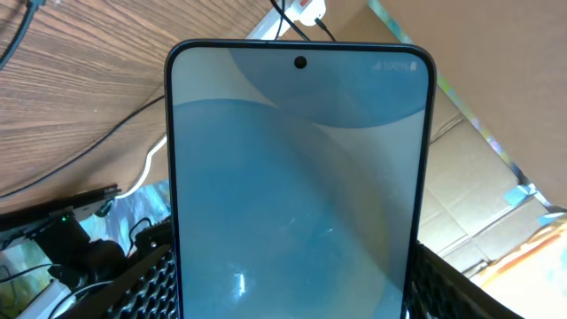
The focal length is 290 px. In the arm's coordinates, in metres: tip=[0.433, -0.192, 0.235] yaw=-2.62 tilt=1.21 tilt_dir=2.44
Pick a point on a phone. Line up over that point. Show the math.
Phone: at (299, 115)
Going straight down, the gripper lands at: (281, 261)
Gap right in the image ≈ 0.034 m
Gap up in the image ≈ 0.019 m
Image right, in the arm's axes = (cos(yaw), sin(yaw)) = (cos(-2.62), sin(-2.62)) = (-0.867, -0.498)
Image up, in the arm's axes = (-sin(yaw), cos(yaw)) = (0.498, -0.867)
Move = gap right × image right + gap up × image up = 0.034 × (-0.867, -0.498) + 0.019 × (0.498, -0.867) = (-0.020, -0.033) m
New position = tip + move = (0.433, -0.192) + (-0.020, -0.033) = (0.413, -0.225) m
Distance to move = √((-0.020)² + (-0.033)²) = 0.039 m
Lined up already (within 0.02 m)? 0.039 ≥ 0.02, so no
